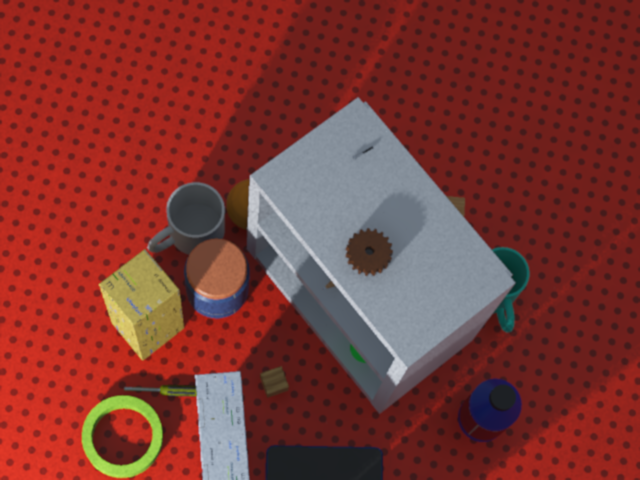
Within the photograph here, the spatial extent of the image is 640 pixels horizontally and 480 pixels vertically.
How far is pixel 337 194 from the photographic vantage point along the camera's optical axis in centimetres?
159.4

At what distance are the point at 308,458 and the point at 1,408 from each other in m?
0.391

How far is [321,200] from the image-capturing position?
1590 mm

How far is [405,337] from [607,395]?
41.7 centimetres

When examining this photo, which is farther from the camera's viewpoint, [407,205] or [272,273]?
[272,273]

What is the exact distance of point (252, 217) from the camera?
1721 millimetres

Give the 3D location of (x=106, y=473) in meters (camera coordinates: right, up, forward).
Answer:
(-0.265, -0.290, 1.766)

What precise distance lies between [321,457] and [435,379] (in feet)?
0.592

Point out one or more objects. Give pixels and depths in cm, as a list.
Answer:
- screwdriver (169,390): 179.8 cm
- gear (365,259): 155.9 cm

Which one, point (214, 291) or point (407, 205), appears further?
point (214, 291)

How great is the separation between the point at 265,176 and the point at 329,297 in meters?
0.190

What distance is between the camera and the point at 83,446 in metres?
1.761

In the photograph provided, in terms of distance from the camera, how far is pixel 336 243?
5.174 ft

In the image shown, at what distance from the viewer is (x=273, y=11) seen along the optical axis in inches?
77.67

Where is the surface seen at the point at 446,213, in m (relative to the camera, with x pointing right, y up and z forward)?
(0.142, 0.030, 1.595)

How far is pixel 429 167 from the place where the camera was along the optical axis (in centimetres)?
192.1

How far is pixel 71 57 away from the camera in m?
1.934

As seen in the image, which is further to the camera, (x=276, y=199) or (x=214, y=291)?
(x=214, y=291)
